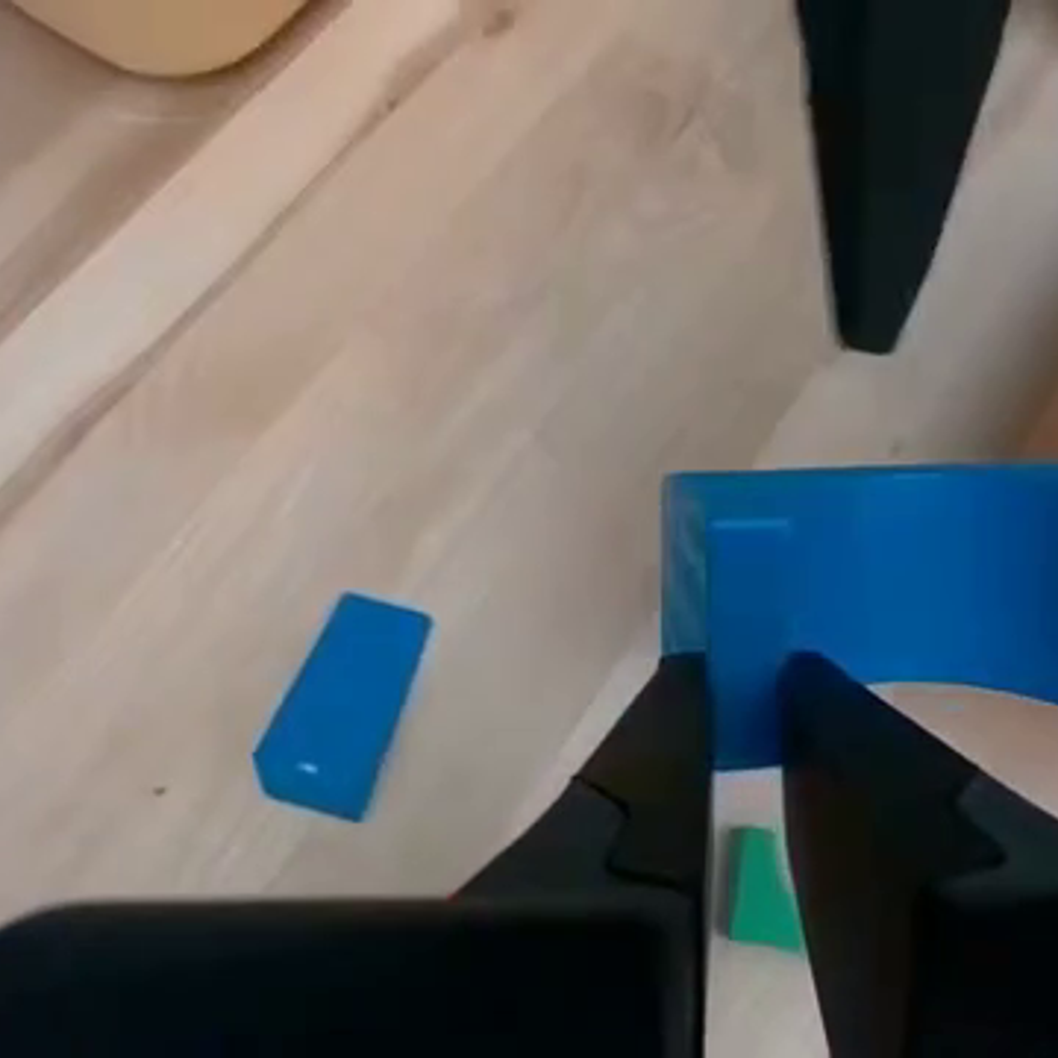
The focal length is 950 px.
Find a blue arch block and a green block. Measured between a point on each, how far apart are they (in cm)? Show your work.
Blue arch block: pixel (1009, 577), depth ≈ 12.0 cm
Green block: pixel (762, 906), depth ≈ 27.4 cm
Difference across the image ≈ 10.3 cm
Depth difference = 27.4 − 12.0 = 15.4 cm
Distance = √(difference across the image² + depth difference²) = √(10.3² + 15.4²) = 18.5 cm
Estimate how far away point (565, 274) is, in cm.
34.2
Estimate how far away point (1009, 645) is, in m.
0.124
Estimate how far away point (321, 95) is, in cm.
36.0
